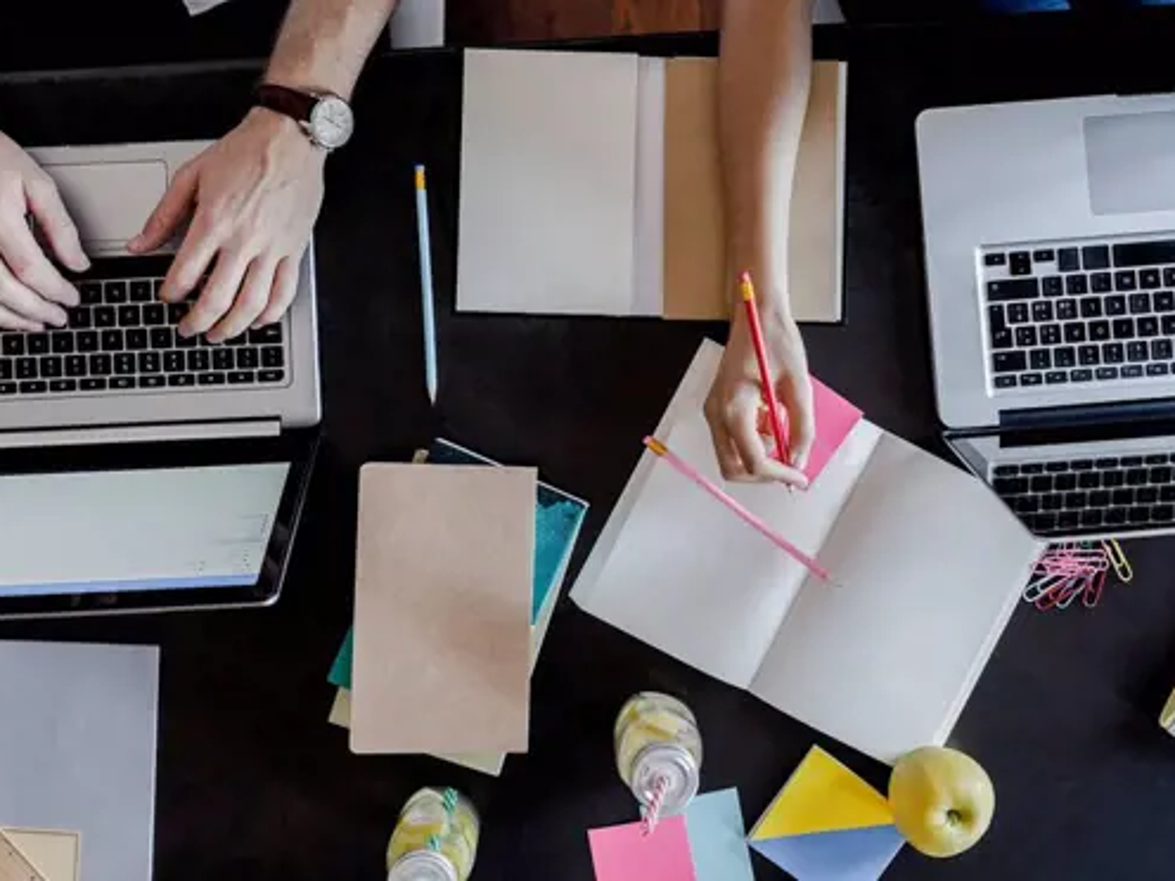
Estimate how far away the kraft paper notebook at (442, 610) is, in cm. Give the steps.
Edge pixels: (449, 465), (438, 756)
Actual size ≈ 21.2 cm
Size in pixels = √((449 - 438)² + (756 - 465)²) = 291 px
Focal length ≈ 1240 px
Depth = focal length · actual size / size in pixels = 1240 · 21.2 / 291 = 90.3 cm
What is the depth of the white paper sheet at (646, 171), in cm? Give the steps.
Edge pixels: (651, 58), (646, 316)
Actual size ≈ 19.5 cm
Size in pixels = √((651 - 646)² + (316 - 58)²) = 258 px
Depth = focal length · actual size / size in pixels = 1240 · 19.5 / 258 = 93.7 cm
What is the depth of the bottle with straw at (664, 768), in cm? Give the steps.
Edge pixels: (649, 691), (649, 830)
Actual size ≈ 9.9 cm
Size in pixels = 830 - 691 = 139 px
Depth = focal length · actual size / size in pixels = 1240 · 9.9 / 139 = 88.3 cm
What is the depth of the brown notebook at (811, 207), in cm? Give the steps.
Edge pixels: (713, 58), (713, 320)
Actual size ≈ 19.7 cm
Size in pixels = 320 - 58 = 262 px
Depth = focal length · actual size / size in pixels = 1240 · 19.7 / 262 = 93.2 cm
